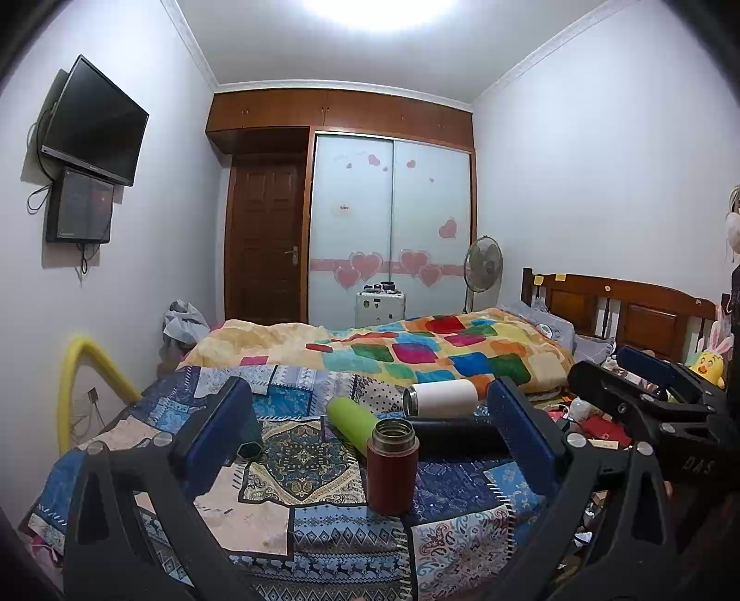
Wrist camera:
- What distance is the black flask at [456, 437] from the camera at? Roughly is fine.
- 16 inches
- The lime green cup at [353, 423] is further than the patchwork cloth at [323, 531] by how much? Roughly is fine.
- 8 inches
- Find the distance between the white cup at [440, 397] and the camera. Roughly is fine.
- 20 inches
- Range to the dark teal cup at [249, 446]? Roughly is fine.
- 15 inches
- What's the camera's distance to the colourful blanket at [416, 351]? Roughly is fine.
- 42 inches
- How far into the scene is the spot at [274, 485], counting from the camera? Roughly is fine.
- 13 inches
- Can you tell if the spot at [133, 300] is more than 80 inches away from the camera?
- No
